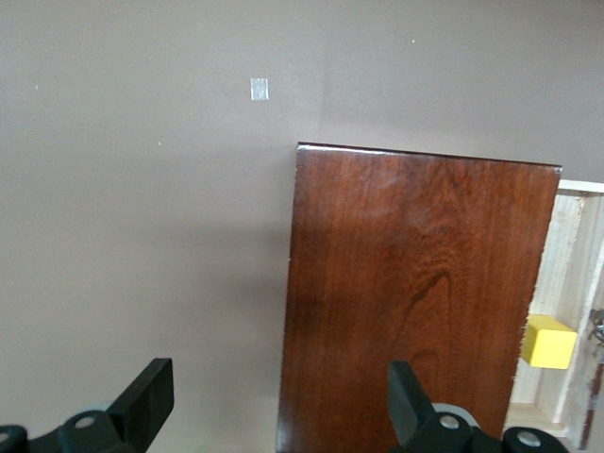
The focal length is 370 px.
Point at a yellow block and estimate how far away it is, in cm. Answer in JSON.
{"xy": [548, 344], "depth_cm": 43.9}
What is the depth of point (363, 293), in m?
0.369
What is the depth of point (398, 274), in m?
0.365
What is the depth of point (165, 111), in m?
0.527
